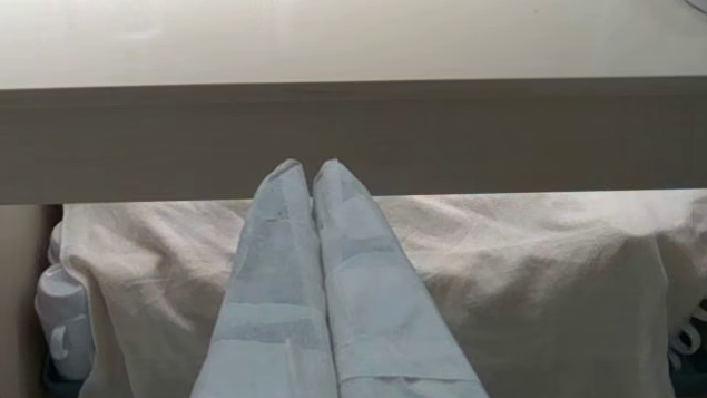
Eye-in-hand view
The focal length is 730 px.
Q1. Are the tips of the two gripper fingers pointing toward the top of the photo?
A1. Yes, they are.

Q2. closer one? pixel (x=182, y=91) / pixel (x=178, y=378)
A2. Pixel (x=182, y=91).

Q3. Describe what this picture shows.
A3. Two pale, tape-wrapped gripper fingers point toward the edge of a light-coloured surface, with cream fabric draped below it.

Q4. Not the pixel distance, the real one: how far is pixel (x=124, y=222) from the spot near (x=248, y=28)?
A4. 0.342 m.

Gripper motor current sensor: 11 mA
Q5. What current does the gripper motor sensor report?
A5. The gripper motor sensor reports 11 mA.

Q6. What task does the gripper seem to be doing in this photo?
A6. No clear task can be made out, as the gripper is just held empty near the edge of a pale surface.

Q7. When you look at this photo, can you tell me which of the two, pixel (x=608, y=346) or the spot near (x=248, y=28), is positioned farther away from the camera that took it?
A7. Pixel (x=608, y=346).

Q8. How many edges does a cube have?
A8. A cube has 12 edges.

